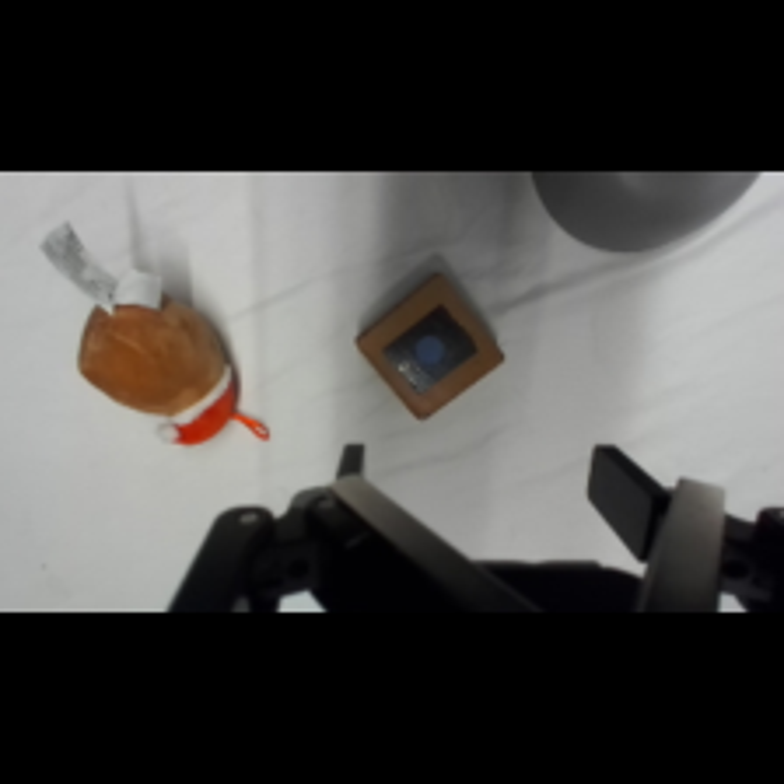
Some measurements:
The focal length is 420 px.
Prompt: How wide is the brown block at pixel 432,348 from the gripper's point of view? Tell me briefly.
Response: 3.3 inches wide.

